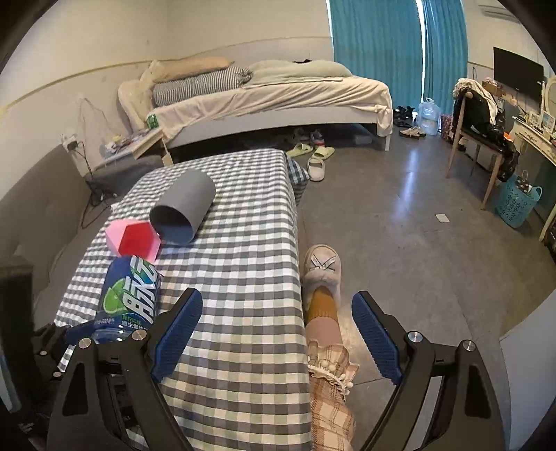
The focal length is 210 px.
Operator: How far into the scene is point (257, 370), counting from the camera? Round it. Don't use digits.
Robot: Sixteen centimetres
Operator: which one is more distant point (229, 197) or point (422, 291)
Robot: Point (422, 291)
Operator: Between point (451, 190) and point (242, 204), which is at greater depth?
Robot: Point (451, 190)
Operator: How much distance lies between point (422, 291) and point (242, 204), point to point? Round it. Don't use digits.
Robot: Seventy-seven centimetres
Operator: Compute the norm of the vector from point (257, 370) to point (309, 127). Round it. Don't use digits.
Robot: One hundred ninety-two centimetres
